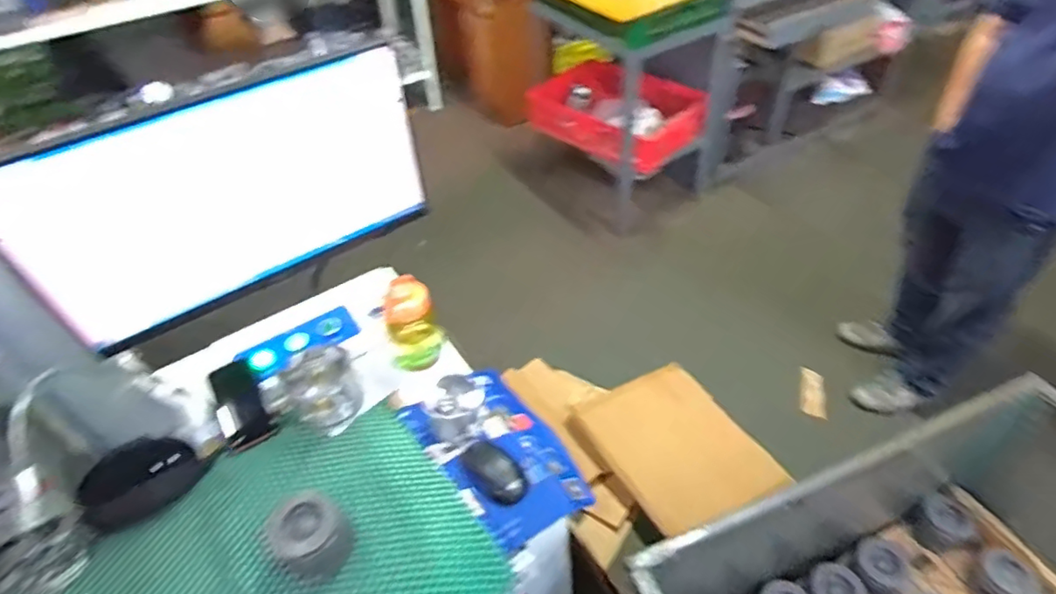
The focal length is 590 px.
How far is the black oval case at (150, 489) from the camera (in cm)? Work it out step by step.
Edge pixels: (81, 516), (193, 447)
Physical size ~ 19.0 cm
Size in pixels = sqrt((193 - 81)**2 + (516 - 447)**2) = 132 px
Depth = focal length * physical size / size in pixels = 590 * 19.0 / 132 = 84.9 cm
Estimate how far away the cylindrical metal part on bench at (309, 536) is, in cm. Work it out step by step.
Edge pixels: (265, 535), (354, 535)
Physical size ~ 11.6 cm
Size in pixels = 354 - 265 = 89 px
Depth = focal length * physical size / size in pixels = 590 * 11.6 / 89 = 76.9 cm
